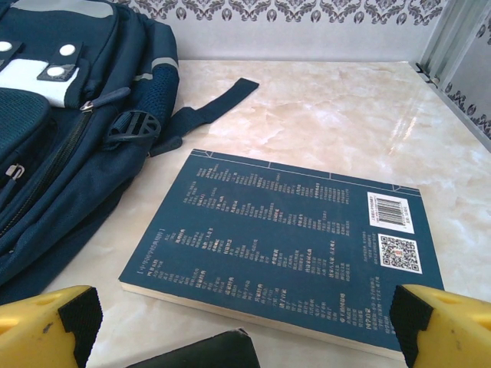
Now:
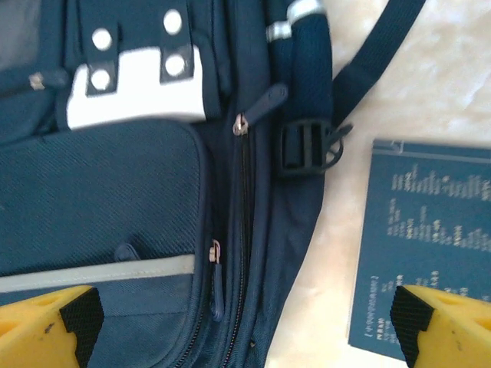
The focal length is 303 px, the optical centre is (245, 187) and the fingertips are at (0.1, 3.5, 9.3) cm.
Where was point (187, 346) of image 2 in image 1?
out of view
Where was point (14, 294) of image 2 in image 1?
out of view
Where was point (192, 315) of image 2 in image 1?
out of view
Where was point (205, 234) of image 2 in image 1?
[12, 152]
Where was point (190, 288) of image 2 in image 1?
out of view
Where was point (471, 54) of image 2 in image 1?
[270, 120]
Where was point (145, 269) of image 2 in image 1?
out of view
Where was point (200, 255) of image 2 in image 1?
out of view
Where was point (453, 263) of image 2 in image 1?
[226, 223]
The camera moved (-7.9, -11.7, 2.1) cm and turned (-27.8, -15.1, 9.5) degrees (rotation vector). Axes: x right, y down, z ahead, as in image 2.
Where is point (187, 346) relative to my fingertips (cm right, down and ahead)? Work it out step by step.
Match in image 1: out of view, so can't triangulate
Estimated depth ≈ 15.4 cm
Right of the camera = (x − centre x) × depth / focal length = (187 − 245) × 15.4 / 303 = -2.9 cm
Down from the camera = (y − centre y) × depth / focal length = (346 − 187) × 15.4 / 303 = 8.1 cm
Offset = (right, down, depth) − fingertips = (-2.9, 8.1, 15.4) − (0.1, 3.5, 9.3) = (-3.0, 4.6, 6.1) cm
Is that point where the fingertips would close? no
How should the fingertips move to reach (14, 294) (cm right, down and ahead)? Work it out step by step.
Match in image 1: out of view, so can't triangulate
Estimated depth ≈ 18.9 cm
Right of the camera ≈ -14.7 cm
Down from the camera ≈ 6.8 cm
Offset = (right, down, depth) − fingertips = (-14.7, 6.8, 18.9) − (0.1, 3.5, 9.3) = (-14.8, 3.3, 9.6) cm
Is that point where the fingertips would close? no
